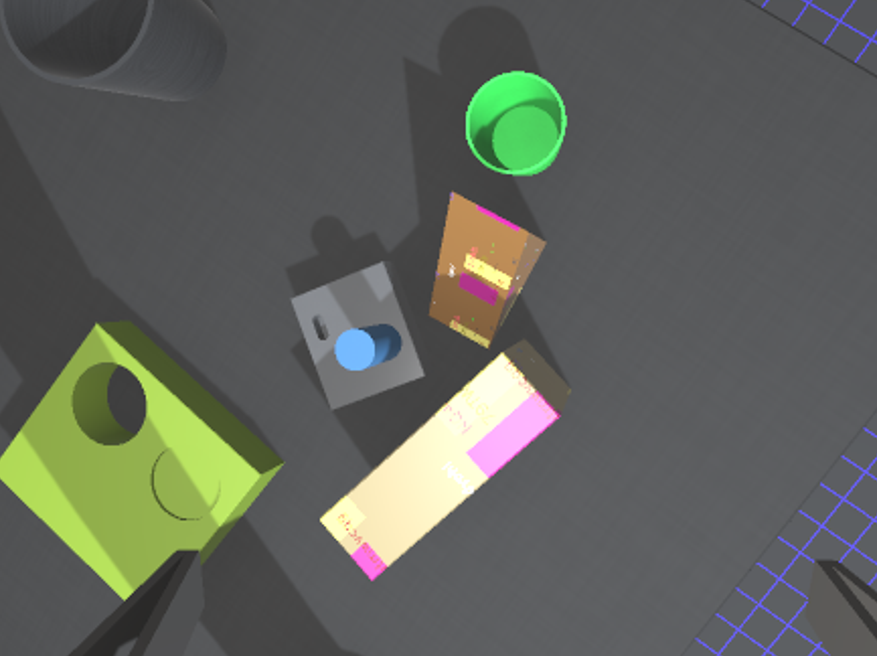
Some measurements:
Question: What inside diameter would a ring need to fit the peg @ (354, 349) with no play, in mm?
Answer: 21

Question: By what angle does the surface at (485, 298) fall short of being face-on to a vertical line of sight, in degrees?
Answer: 54

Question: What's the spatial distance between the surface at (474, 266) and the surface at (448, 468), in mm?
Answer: 103

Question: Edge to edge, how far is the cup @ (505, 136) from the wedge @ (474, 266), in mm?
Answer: 19

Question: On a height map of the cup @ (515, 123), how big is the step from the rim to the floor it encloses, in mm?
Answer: 46

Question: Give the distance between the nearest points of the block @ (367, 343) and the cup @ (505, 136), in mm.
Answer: 81

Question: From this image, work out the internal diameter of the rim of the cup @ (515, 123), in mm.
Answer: 47

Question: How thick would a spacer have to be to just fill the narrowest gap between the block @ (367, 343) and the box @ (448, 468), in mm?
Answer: 21

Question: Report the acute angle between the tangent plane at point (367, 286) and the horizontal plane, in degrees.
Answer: 0

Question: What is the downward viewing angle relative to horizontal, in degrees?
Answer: 77

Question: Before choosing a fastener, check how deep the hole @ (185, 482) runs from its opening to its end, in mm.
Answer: 3

